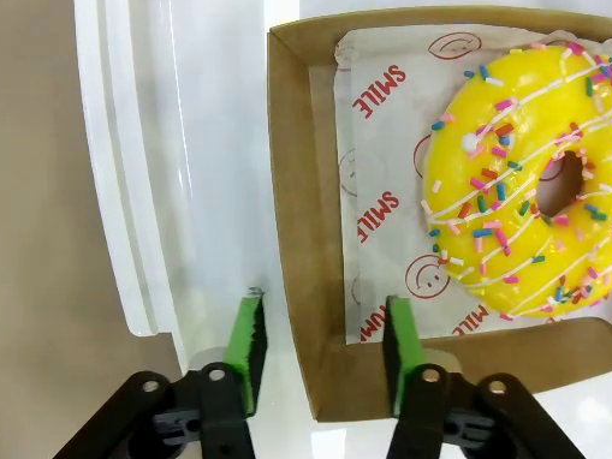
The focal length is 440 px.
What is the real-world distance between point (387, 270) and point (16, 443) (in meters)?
0.263

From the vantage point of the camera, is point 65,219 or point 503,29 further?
point 65,219

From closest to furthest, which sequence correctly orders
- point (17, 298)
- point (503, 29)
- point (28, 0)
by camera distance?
point (503, 29)
point (28, 0)
point (17, 298)

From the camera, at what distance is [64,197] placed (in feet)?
0.544

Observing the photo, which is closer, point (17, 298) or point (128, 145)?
point (128, 145)

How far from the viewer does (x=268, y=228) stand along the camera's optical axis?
6.33 inches

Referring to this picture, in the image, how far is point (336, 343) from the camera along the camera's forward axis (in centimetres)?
16.8

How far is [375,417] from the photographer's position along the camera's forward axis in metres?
0.141

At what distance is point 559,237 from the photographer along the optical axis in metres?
0.126

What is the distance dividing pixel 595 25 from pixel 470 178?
0.070 meters

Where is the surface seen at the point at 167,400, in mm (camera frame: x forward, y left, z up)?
(100, 35, -43)

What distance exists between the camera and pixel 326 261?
160 mm

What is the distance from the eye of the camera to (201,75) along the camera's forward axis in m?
0.143

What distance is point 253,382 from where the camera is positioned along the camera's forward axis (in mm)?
120

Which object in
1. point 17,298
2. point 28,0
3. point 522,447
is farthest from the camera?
point 17,298

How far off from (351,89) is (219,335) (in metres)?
0.110

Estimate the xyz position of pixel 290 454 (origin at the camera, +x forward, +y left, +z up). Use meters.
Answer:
(0.196, 0.007, -0.112)

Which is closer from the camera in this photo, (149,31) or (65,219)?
(149,31)

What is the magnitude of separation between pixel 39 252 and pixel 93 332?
0.045 meters

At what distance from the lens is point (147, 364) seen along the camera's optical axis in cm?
19.0

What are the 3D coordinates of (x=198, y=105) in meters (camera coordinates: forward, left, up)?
(0.147, 0.038, 0.044)

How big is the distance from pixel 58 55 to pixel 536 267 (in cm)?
19.5

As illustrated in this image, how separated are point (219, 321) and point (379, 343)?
0.217 feet
